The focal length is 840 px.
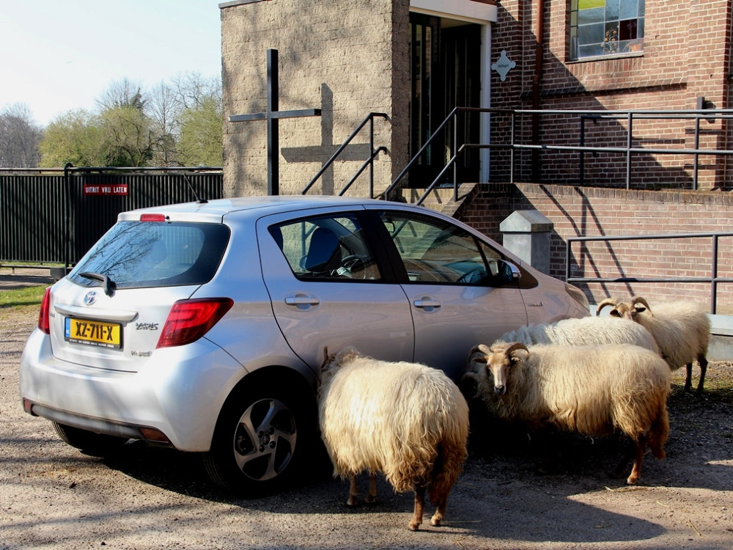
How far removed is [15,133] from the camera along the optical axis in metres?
60.9

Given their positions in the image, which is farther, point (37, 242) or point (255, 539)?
point (37, 242)

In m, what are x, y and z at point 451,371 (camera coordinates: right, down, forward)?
(0.62, 0.70, 6.16)

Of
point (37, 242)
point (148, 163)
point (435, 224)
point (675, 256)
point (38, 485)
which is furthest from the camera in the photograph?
point (148, 163)

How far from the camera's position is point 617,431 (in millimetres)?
5887

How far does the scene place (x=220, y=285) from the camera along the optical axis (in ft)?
16.2

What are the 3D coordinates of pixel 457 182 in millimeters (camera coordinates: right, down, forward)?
(1367, -1389, 12742)

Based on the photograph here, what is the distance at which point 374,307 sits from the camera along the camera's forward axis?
5652 mm

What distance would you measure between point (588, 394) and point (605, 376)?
0.16 meters

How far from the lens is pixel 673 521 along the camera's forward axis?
15.6 ft

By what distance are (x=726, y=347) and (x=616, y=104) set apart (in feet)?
24.3

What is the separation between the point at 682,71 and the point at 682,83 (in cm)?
22

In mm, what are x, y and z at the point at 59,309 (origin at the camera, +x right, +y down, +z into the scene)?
(-1970, 218, 5406)

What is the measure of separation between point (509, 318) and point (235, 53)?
11205mm

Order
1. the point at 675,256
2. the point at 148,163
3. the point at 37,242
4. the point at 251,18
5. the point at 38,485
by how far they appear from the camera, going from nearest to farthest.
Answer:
the point at 38,485, the point at 675,256, the point at 251,18, the point at 37,242, the point at 148,163

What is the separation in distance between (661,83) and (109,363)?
1222 centimetres

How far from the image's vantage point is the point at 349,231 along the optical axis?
19.1 ft

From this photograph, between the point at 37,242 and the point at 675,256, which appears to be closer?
the point at 675,256

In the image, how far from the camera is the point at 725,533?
15.0ft

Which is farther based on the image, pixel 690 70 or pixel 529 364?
pixel 690 70

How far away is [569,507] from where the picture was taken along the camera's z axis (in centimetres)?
501

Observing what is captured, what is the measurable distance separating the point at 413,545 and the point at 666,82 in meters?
12.2

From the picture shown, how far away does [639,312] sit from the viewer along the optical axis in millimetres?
7195
